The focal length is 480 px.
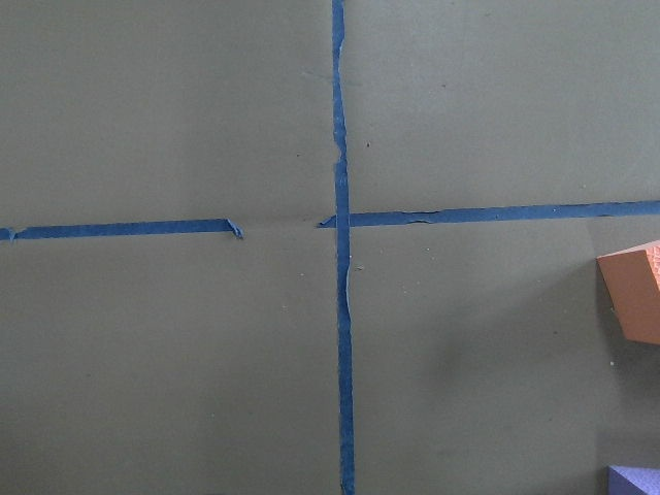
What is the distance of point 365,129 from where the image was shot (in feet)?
1.204

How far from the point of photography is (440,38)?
0.368 meters

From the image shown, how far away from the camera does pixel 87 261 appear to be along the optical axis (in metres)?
0.377

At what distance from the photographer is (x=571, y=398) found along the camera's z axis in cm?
33.5

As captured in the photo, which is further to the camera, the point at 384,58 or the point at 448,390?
the point at 384,58

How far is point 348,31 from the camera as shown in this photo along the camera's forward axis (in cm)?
37.6

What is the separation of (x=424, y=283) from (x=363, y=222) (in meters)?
0.064

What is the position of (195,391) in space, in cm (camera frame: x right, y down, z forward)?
(-10.3, 11.0, 36.0)

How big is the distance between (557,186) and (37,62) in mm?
429

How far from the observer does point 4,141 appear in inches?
15.50

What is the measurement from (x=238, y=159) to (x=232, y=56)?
8.5 centimetres

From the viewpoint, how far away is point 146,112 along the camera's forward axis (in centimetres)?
38.5

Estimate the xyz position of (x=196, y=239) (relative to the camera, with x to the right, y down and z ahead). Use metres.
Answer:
(-0.105, -0.005, 0.371)

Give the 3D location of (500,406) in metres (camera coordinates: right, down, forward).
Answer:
(0.120, 0.114, 0.339)

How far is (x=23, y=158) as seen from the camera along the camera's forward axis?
0.391m

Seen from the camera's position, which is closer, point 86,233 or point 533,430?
point 533,430

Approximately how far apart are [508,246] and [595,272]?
0.063 m

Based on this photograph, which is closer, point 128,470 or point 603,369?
point 603,369

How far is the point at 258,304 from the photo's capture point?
36.2 cm

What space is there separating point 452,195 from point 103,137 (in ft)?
0.921

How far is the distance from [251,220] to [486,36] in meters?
0.229
